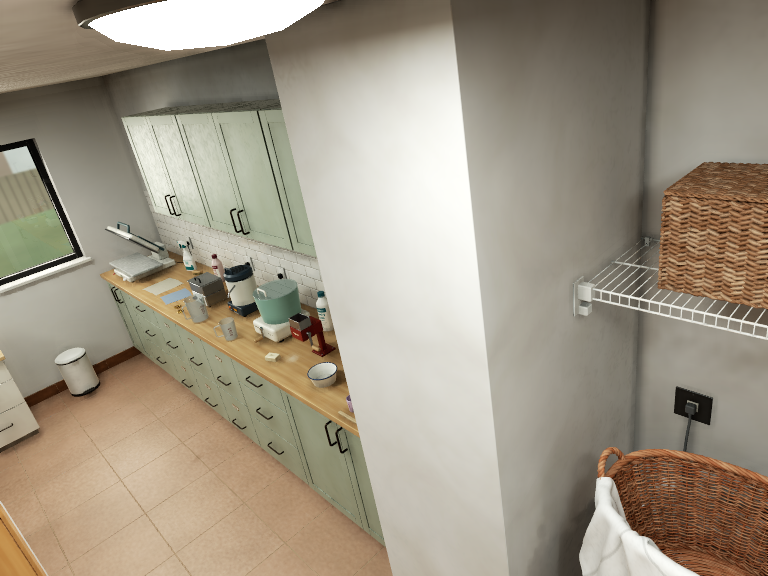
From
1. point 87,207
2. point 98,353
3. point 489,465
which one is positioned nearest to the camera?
point 489,465

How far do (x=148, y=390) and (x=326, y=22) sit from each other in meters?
4.27

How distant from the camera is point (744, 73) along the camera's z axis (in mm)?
1365

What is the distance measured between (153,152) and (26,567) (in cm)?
304.1

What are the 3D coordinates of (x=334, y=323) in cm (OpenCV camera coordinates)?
(-15.9, 11.4, 172.8)

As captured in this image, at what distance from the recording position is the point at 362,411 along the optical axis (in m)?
1.84

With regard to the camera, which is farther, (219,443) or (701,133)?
(219,443)

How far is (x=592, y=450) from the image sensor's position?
1.83 meters

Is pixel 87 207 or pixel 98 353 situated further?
pixel 98 353

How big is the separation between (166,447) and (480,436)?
127.12 inches

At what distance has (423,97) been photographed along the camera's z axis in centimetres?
108.2

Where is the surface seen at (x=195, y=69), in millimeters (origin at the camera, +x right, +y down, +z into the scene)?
(-1190, -1380, 3403)

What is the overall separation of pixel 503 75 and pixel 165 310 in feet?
11.26

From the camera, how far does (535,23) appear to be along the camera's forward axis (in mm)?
1128

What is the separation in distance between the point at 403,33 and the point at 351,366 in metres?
1.05

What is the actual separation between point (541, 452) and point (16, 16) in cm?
151.4

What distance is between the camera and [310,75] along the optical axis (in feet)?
4.30

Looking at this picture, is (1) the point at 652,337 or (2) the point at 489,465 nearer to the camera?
(2) the point at 489,465

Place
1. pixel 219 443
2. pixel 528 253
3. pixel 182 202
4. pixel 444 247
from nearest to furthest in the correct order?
pixel 444 247 < pixel 528 253 < pixel 182 202 < pixel 219 443

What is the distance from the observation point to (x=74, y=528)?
132.51 inches

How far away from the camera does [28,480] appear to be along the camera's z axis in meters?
3.87

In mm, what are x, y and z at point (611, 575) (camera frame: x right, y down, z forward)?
(594, 751, 1407)

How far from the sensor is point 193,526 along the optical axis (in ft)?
10.56
